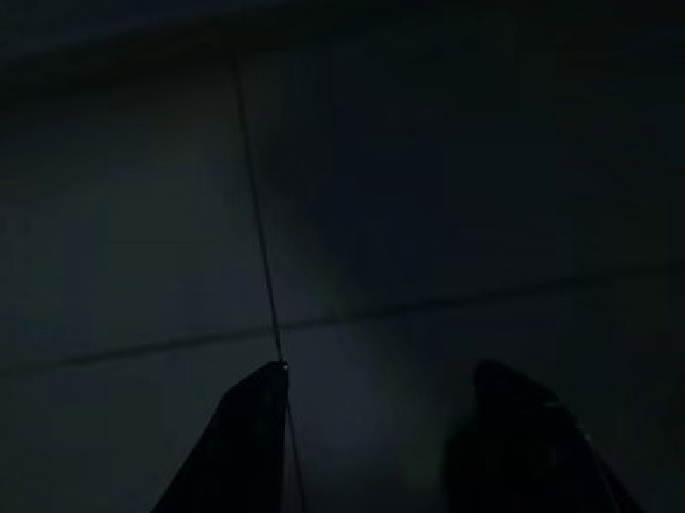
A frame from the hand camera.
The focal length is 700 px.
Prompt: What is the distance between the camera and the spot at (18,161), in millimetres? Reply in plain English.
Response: From where the picture was taken, the spot at (18,161) is about 717 millimetres away.

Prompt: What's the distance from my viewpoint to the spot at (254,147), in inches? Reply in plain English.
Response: Seen from the camera, the spot at (254,147) lies at a depth of 25.9 inches.

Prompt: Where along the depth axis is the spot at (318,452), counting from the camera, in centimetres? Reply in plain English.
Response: The camera is separated from the spot at (318,452) by 62.4 centimetres.

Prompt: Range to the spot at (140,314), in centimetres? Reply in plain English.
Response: Measured from the camera, the spot at (140,314) is 65.6 centimetres away.

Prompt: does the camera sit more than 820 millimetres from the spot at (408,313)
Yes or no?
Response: No

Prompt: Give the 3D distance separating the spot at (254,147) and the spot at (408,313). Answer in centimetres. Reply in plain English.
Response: From the spot at (254,147) to the spot at (408,313) it is 20.8 centimetres.

